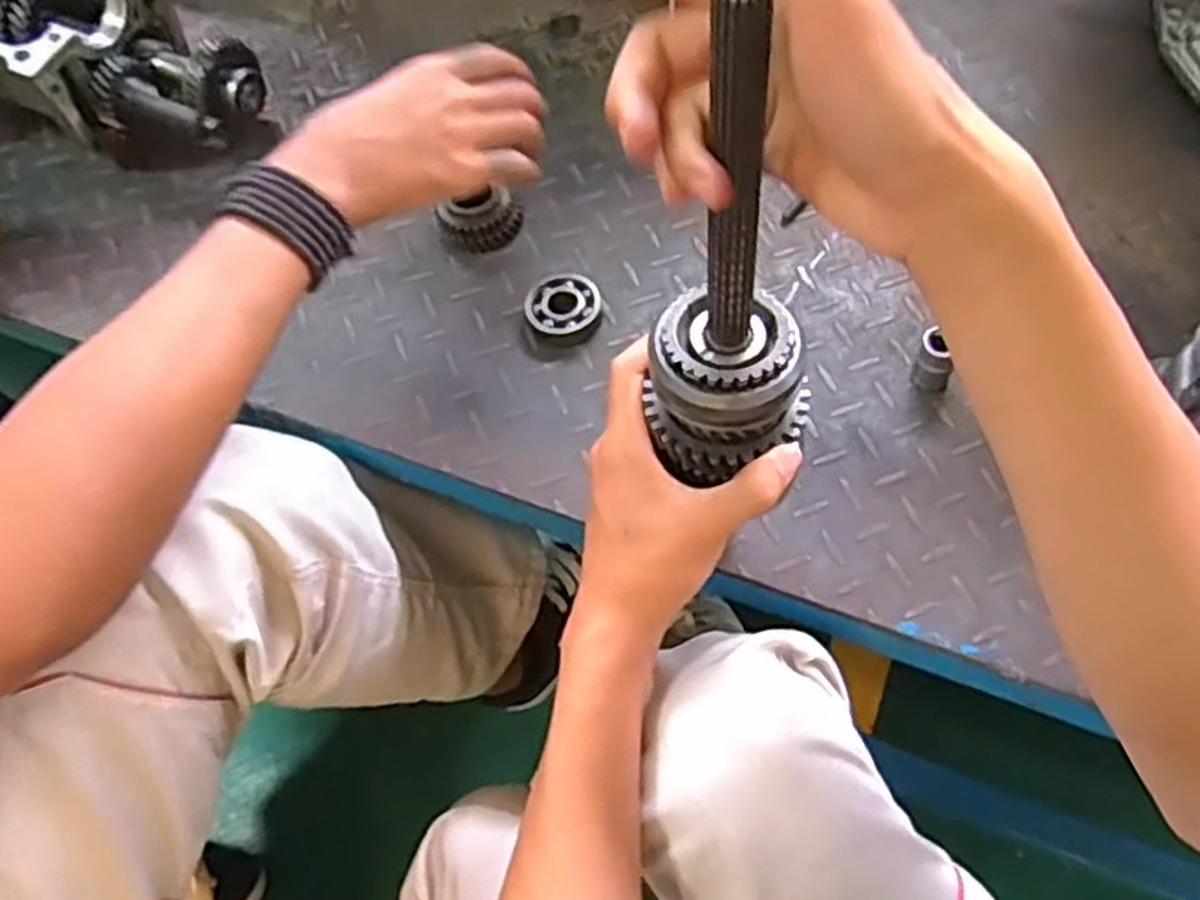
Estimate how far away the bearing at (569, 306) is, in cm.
61.5
